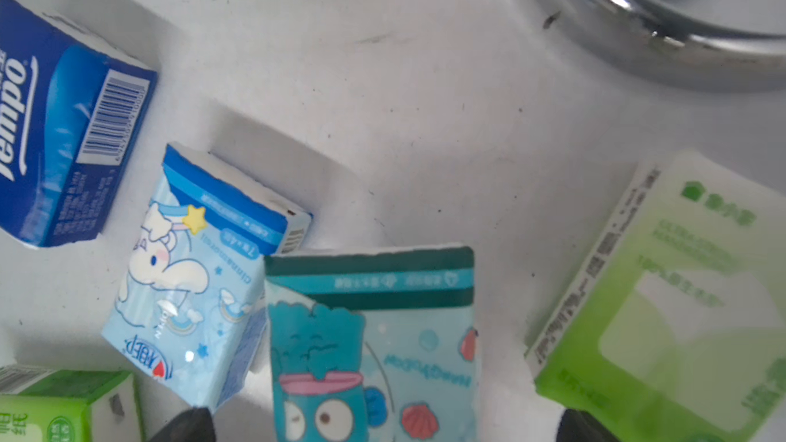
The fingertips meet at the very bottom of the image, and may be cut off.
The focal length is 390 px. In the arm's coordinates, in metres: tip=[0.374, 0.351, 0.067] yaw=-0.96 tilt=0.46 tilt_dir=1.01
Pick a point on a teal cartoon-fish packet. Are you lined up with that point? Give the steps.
Teal cartoon-fish packet: at (372, 374)
Going straight down, the gripper lands at: (387, 432)
Error right in the image ≈ -0.003 m
Error up in the image ≈ 0.015 m
Image right, in the arm's axes = (cos(yaw), sin(yaw)) = (cos(-0.96), sin(-0.96)) = (0.574, -0.819)
Image up, in the arm's axes = (-sin(yaw), cos(yaw)) = (0.819, 0.574)
Move = error right × image right + error up × image up = -0.003 × (0.574, -0.819) + 0.015 × (0.819, 0.574) = (0.011, 0.011) m
Goal = tip + move = (0.374, 0.351) + (0.011, 0.011) = (0.385, 0.362) m
Distance to move = √(0.011² + 0.011²) = 0.016 m
Lined up (within 0.02 m)? 0.016 < 0.02, so yes
